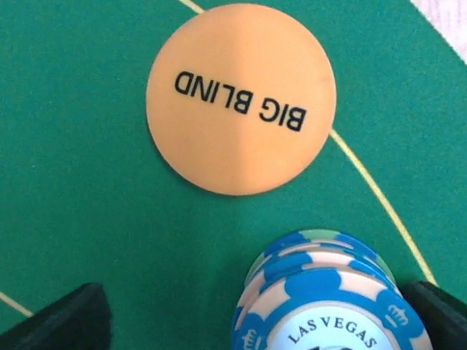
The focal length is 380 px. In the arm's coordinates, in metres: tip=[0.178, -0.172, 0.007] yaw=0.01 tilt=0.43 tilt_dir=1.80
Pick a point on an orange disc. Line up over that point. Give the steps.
Orange disc: at (240, 97)
Spot straight below the gripper: (255, 307)
Offset right in the image ≈ -0.002 m
Offset up in the image ≈ 0.053 m
Image right, in the arm's axes = (cos(yaw), sin(yaw)) = (cos(0.01), sin(0.01)) = (1.000, 0.010)
Image up, in the arm's axes = (-sin(yaw), cos(yaw)) = (-0.010, 1.000)
Move = offset right * image right + offset up * image up = -0.002 * (1.000, 0.010) + 0.053 * (-0.010, 1.000) = (-0.003, 0.053) m
Target = tip + move = (0.178, -0.172) + (-0.003, 0.053) = (0.175, -0.119) m
Distance to move = sqrt((-0.003)^2 + 0.053^2) = 0.053 m
Lined up before the move (within 0.02 m)? 0.053 >= 0.02, so no
